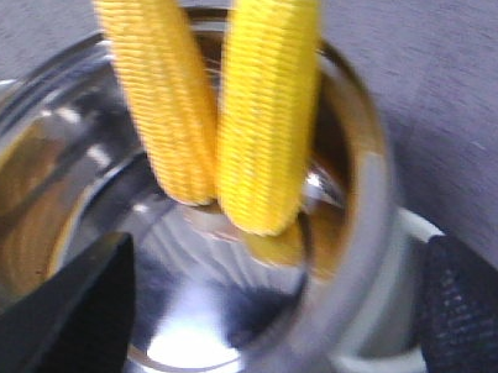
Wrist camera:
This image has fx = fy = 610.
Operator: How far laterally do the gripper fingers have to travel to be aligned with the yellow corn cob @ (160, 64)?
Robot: Left 6.2cm.
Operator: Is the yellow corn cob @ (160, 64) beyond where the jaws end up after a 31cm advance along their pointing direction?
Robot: No.
